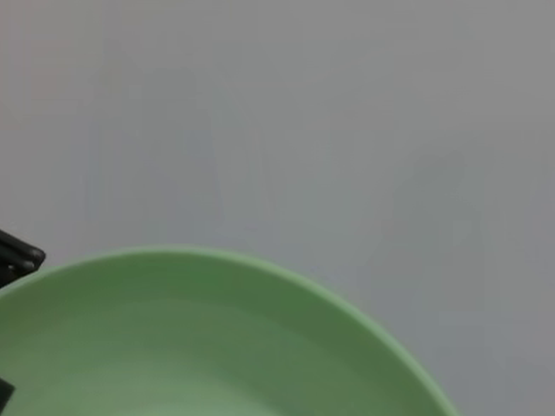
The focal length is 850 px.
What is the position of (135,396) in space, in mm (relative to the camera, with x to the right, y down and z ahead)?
(-41, 55, 253)

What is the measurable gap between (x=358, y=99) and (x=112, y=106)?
0.521ft

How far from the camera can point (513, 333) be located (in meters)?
0.433

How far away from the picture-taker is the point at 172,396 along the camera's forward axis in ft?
0.826

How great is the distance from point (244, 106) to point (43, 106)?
13.8 cm

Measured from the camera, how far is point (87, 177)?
0.539m

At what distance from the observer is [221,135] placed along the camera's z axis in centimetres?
51.0

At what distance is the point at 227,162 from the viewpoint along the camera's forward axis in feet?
1.669

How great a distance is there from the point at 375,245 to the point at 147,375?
0.785 feet

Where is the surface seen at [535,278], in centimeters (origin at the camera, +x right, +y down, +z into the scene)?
(13.1, 3.6, 43.1)

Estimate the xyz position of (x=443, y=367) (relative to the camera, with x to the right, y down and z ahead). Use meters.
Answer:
(0.088, 0.084, 0.450)

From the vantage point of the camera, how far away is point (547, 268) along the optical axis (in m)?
0.428

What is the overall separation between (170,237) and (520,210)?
20.7 centimetres

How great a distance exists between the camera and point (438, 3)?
1.526 ft

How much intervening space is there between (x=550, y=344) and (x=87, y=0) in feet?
1.135

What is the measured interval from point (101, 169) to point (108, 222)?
3.4 centimetres

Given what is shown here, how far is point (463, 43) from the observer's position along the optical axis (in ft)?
1.502

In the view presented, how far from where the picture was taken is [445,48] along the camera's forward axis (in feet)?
1.513
